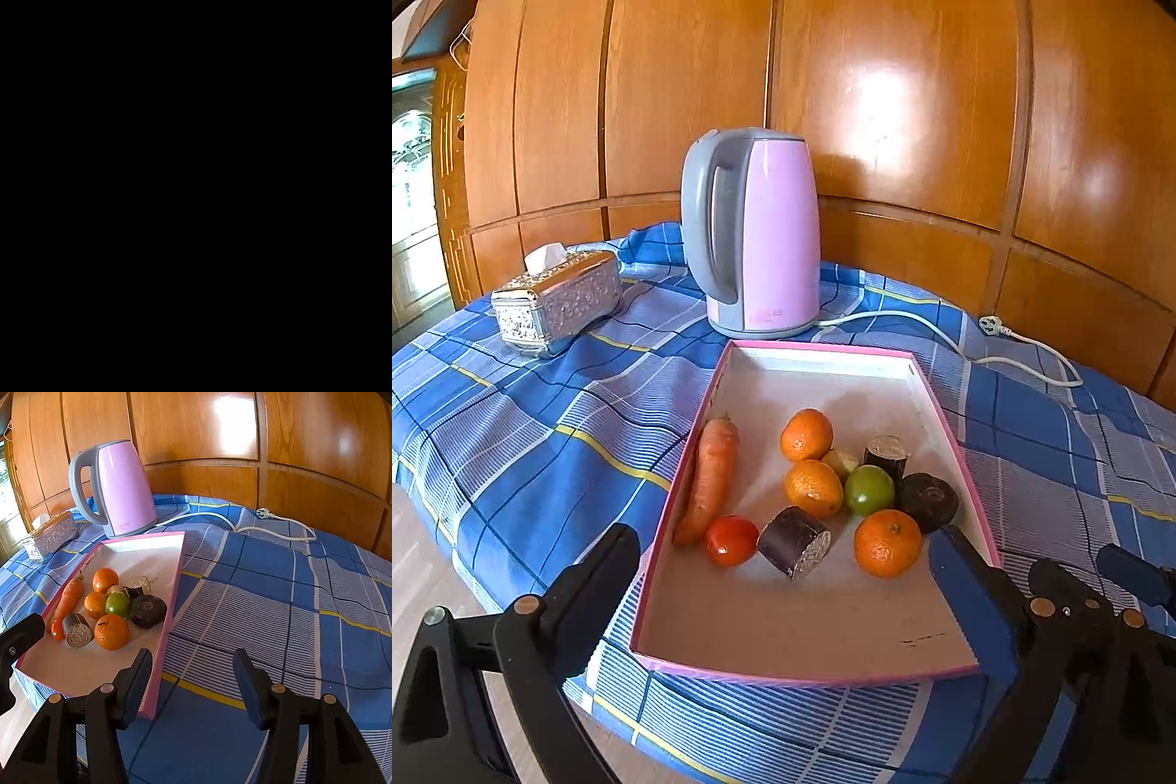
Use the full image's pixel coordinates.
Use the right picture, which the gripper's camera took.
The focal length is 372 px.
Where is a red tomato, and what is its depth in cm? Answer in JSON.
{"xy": [731, 540], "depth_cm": 19.0}
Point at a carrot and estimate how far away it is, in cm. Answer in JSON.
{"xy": [711, 477], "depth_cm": 22.3}
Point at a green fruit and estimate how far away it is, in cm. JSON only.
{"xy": [869, 490], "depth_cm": 21.4}
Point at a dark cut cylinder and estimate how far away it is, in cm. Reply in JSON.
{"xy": [796, 542], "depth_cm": 17.9}
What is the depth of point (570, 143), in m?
0.54
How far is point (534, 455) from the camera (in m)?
0.26
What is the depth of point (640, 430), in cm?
29.0
